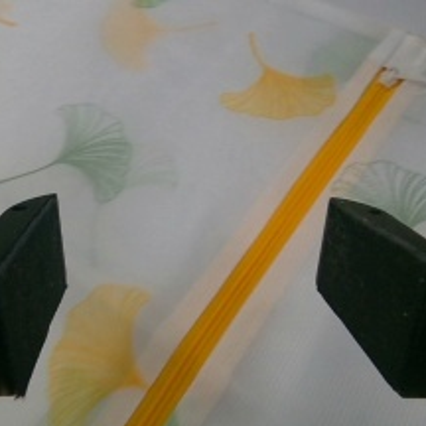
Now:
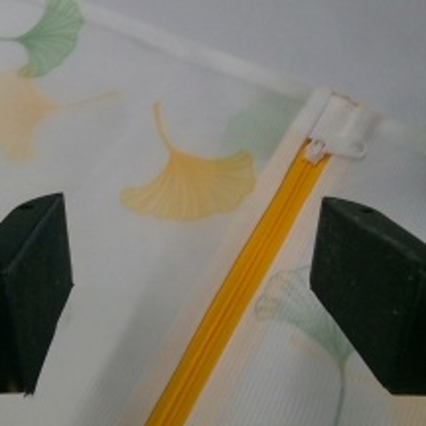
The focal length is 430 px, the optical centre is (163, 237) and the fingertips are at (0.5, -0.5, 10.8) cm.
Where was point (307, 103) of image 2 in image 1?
[383, 41]
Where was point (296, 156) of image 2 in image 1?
[372, 81]
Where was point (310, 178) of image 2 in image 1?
[383, 99]
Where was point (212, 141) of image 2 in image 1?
[299, 62]
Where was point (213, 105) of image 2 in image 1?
[301, 38]
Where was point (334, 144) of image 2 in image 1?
[407, 72]
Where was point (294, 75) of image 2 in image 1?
[375, 19]
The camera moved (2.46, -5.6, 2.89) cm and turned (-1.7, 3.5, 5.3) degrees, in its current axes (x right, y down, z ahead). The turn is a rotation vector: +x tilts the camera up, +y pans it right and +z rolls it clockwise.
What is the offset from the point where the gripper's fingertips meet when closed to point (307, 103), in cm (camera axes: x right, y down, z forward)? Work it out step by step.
Match in image 1: (383, 41)
Lens distortion: small
Without the rotation = (383, 41) rotated by (1.7, -3.5, -5.3) degrees = (335, 13)
Shift in y = 13 - 103 = -90 px
Pixels from centre = 13 - 237 = -224 px
Depth = (focal length * move down - pixels from centre * move ahead) / shift = (430 * (-5.6) - (-224) * 2.89) / (-90) = (-2408 - (-647.36)) / (-90) = -1760.64 / (-90) = 19.6 cm
Right of the camera = (x - centre x) * depth / focal length = (307 - 163) * 19.6 / 430 = 6.6 cm
Down from the camera = (y - centre y) * depth / focal length = (103 - 237) * 19.6 / 430 = -6.1 cm
From the fingertips = (right, down, depth) - fingertips = (6.6, -6.1, 19.6) - (0.5, -0.5, 10.8) = (6.1, -5.6, 8.8) cm
Would the fingertips close on that exact spot? no
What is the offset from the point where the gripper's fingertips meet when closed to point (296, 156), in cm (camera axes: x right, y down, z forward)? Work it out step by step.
Match in image 1: (372, 81)
Lens distortion: small
Without the rotation = (372, 81) rotated by (1.7, -3.5, -5.3) degrees = (327, 53)
Shift in y = 53 - 156 = -103 px
Pixels from centre = 53 - 237 = -184 px
Depth = (focal length * move down - pixels from centre * move ahead) / shift = (430 * (-5.6) - (-184) * 2.89) / (-103) = (-2408 - (-531.76)) / (-103) = -1876.24 / (-103) = 18.2 cm
Right of the camera = (x - centre x) * depth / focal length = (296 - 163) * 18.2 / 430 = 5.6 cm
Down from the camera = (y - centre y) * depth / focal length = (156 - 237) * 18.2 / 430 = -3.4 cm
From the fingertips = (right, down, depth) - fingertips = (5.6, -3.4, 18.2) - (0.5, -0.5, 10.8) = (5.1, -2.9, 7.4) cm
Would the fingertips close on that exact spot? no
